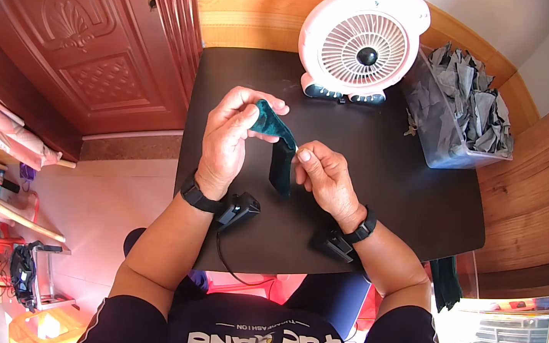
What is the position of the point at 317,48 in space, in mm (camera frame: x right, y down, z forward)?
(82, -220, 379)

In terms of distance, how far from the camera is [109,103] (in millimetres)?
884

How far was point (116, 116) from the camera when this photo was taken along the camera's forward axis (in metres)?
0.996

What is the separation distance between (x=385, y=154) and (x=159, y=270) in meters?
0.511

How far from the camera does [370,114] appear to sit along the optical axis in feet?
1.740

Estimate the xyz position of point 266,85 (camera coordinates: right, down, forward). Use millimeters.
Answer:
(-14, -183, 478)

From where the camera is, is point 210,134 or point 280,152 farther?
point 280,152

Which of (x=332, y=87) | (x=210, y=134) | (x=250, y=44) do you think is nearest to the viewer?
(x=210, y=134)

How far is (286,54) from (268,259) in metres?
0.468

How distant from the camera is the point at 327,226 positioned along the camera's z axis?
0.411 meters

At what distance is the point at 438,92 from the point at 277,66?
1.239 feet

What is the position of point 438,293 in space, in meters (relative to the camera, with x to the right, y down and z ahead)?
(0.541, 0.377, 0.544)

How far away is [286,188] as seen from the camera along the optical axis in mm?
360

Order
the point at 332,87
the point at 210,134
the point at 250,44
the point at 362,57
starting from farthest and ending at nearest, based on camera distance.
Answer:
the point at 250,44
the point at 332,87
the point at 362,57
the point at 210,134

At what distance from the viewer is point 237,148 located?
0.262 metres

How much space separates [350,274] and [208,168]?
13.31 inches

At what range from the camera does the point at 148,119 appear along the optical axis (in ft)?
3.513

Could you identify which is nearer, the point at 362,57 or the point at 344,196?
the point at 344,196

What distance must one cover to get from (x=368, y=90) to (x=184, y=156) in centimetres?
41.1

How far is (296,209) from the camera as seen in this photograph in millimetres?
416

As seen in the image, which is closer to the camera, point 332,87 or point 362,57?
point 362,57

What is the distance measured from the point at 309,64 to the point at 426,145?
346 millimetres

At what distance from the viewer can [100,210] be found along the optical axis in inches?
37.80
